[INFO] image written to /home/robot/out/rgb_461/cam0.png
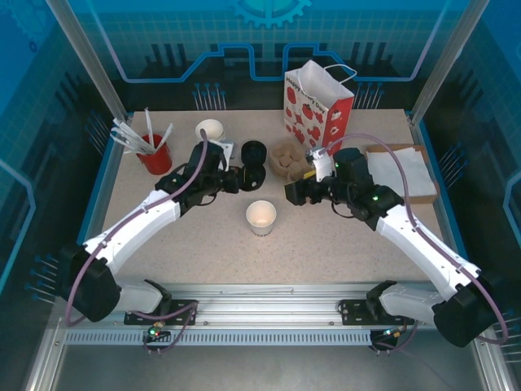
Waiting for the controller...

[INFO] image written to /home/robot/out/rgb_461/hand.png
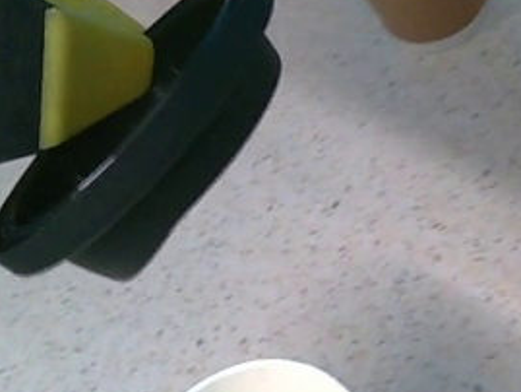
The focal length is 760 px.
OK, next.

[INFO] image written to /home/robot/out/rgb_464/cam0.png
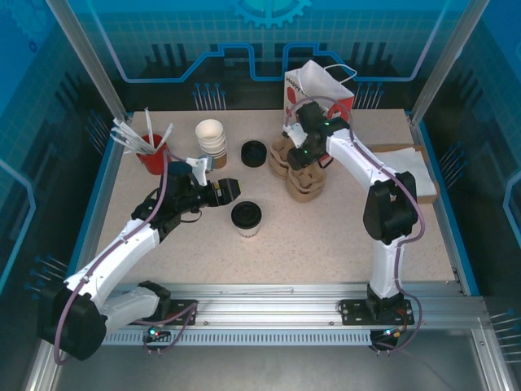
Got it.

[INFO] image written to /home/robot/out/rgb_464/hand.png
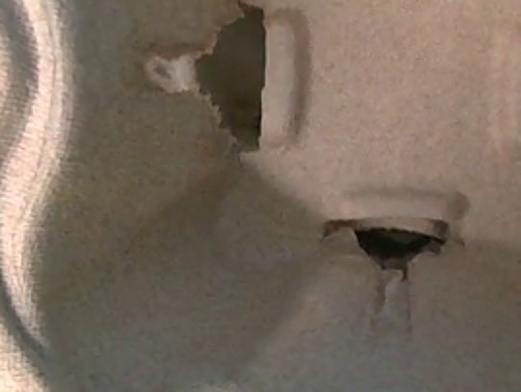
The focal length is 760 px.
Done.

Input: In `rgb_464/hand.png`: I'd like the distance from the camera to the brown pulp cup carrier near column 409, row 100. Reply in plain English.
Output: It's roughly 4.8 inches from the lens.
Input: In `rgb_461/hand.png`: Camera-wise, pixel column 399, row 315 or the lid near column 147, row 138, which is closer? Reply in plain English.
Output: The lid near column 147, row 138 is nearer.
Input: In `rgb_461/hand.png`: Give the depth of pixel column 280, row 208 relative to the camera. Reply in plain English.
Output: Its depth is about 17.3 inches.
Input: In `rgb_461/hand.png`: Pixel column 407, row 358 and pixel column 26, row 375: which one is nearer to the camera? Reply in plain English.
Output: Looks like pixel column 407, row 358.
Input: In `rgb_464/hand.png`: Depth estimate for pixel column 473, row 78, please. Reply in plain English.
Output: I'd say 4.7 inches.
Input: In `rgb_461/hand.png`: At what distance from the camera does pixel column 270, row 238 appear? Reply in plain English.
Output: 17.0 inches or so.
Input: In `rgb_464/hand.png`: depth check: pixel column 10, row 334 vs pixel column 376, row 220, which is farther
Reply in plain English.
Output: Pixel column 376, row 220, by depth.
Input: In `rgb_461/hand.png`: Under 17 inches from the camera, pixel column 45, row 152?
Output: Yes
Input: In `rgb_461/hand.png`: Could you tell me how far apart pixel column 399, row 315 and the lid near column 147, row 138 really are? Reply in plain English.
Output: About 9.8 inches, straight-line.
